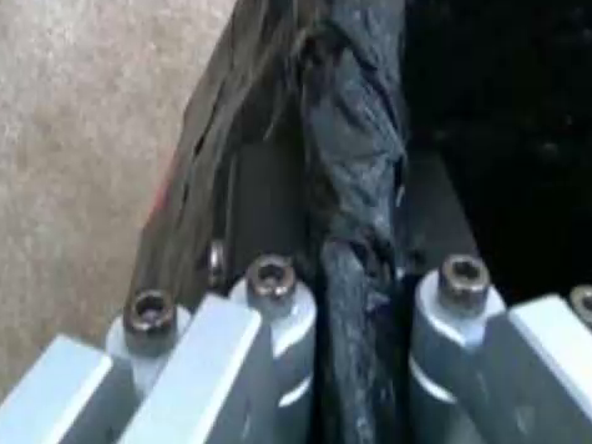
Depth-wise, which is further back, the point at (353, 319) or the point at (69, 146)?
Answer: The point at (69, 146)
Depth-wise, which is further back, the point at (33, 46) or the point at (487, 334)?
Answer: The point at (33, 46)
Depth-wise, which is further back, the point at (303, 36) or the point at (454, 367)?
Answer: The point at (303, 36)
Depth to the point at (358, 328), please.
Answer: 8.4 centimeters
